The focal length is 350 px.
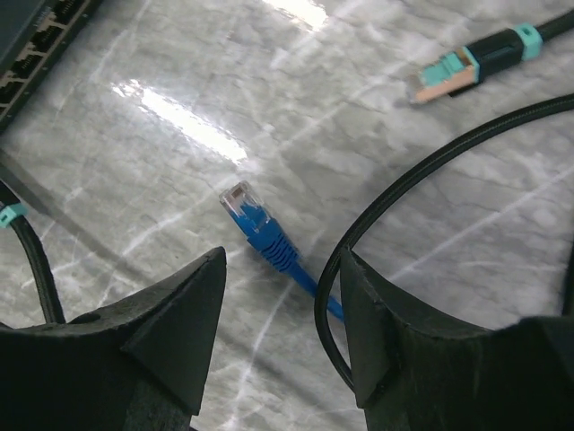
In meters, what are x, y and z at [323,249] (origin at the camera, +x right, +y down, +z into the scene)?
(0.014, 0.016, 0.164)

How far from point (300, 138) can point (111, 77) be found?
0.085m

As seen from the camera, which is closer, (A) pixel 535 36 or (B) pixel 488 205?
(A) pixel 535 36

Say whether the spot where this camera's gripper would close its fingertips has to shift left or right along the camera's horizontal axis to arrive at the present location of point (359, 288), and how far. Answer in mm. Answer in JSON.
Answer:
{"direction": "right", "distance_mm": 24}

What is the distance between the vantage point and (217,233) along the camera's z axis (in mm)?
167

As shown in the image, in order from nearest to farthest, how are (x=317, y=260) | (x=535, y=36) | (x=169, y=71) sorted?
(x=535, y=36) < (x=169, y=71) < (x=317, y=260)

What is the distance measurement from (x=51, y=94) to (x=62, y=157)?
2.8cm

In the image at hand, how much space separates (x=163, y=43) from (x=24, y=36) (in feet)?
0.154

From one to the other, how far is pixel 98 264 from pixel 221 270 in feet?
0.268

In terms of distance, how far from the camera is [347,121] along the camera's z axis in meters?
0.145

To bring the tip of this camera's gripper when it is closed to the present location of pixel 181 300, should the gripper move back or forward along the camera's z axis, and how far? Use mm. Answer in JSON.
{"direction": "back", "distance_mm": 56}

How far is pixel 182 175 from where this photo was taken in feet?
0.524

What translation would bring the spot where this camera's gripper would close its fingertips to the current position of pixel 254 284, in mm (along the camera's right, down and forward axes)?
(-14, 16, 24)

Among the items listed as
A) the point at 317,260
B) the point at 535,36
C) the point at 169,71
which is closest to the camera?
the point at 535,36

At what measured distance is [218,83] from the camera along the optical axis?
146 millimetres

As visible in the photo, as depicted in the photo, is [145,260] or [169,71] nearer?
[169,71]

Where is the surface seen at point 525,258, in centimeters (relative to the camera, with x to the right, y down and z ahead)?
(10.3, 2.0, 15.6)

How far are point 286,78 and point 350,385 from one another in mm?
152

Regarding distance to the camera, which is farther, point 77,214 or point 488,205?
point 77,214

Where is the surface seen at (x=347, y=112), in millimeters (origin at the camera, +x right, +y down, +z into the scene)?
(22, -41, 144)

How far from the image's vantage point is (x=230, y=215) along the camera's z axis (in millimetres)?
154

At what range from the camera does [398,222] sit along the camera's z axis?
0.514 feet

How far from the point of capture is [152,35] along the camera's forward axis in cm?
14.2

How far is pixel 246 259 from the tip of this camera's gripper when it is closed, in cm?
2.7

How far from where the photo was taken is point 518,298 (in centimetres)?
16.2

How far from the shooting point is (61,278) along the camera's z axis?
7.25 inches

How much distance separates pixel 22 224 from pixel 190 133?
8.7cm
